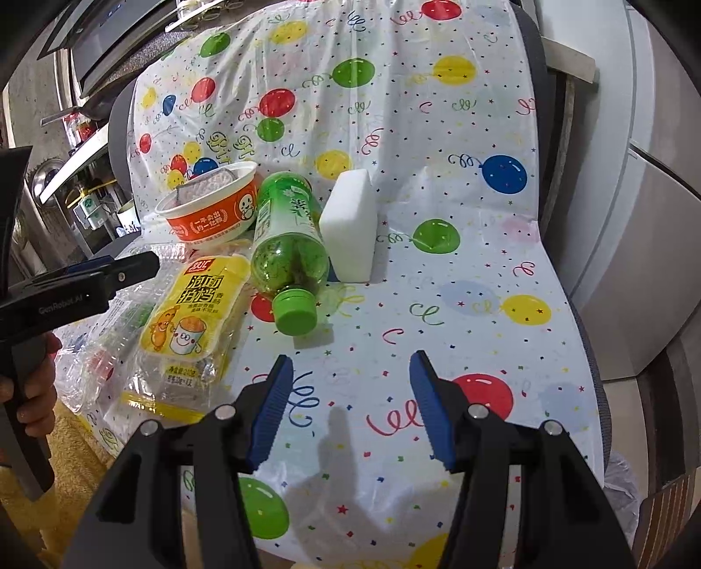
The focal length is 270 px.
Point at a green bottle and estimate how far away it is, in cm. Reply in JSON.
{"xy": [290, 258], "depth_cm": 20.7}
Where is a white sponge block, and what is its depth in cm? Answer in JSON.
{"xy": [349, 216], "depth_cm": 20.3}
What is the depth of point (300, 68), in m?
0.249
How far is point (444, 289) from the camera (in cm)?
22.9
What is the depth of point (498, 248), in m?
0.257
